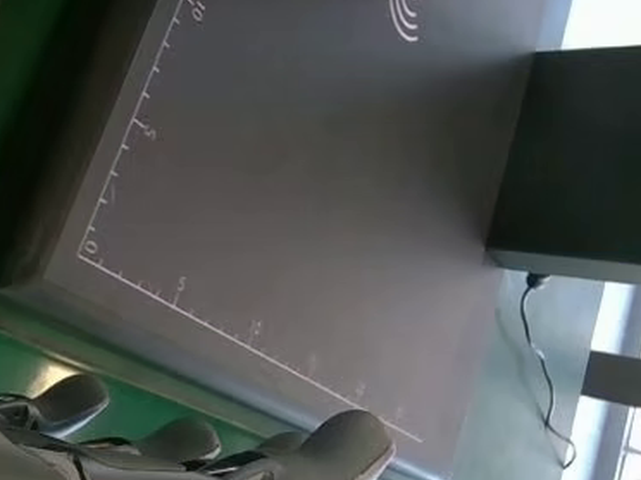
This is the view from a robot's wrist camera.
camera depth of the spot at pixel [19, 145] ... 23.1 centimeters.
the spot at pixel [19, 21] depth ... 23.6 centimeters.
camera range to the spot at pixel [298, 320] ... 32.5 centimeters.
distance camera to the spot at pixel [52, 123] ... 23.1 centimeters.
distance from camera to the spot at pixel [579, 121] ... 50.2 centimeters.
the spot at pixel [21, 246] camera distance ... 21.5 centimeters.
